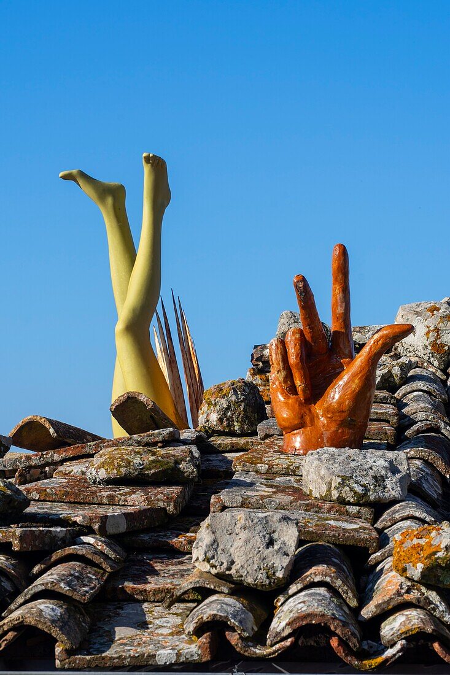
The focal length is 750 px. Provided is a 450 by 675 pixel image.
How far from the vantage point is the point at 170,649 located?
3928mm

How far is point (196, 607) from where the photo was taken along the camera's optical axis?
14.1 feet

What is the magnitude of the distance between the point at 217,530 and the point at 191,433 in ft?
12.2

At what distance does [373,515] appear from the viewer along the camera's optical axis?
17.9 feet

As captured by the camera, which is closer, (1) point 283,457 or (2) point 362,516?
(2) point 362,516

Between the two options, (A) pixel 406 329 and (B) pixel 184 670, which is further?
(A) pixel 406 329

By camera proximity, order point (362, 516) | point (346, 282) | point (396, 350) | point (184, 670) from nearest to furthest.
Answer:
point (184, 670), point (362, 516), point (346, 282), point (396, 350)

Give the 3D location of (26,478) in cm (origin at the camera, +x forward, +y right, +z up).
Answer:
(764, -201, -143)

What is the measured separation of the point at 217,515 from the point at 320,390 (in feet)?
10.5

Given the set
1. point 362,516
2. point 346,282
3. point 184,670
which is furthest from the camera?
point 346,282

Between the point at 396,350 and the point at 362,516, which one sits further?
the point at 396,350

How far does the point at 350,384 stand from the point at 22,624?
3726 mm

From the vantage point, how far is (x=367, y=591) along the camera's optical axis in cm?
446

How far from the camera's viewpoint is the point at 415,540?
4.27 metres

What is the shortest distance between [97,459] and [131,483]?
1.40 feet

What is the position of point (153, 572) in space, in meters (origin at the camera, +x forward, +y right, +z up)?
(5.09, -0.48, -1.58)

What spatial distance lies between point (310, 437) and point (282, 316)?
5.30m

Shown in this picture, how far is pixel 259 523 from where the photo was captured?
4.41 m

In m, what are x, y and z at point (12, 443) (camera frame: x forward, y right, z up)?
(8.98, -2.53, -1.27)

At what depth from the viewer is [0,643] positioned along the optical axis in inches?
160

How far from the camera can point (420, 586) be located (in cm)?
412

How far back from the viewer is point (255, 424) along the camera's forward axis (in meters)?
8.57

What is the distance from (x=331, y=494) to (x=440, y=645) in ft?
5.75
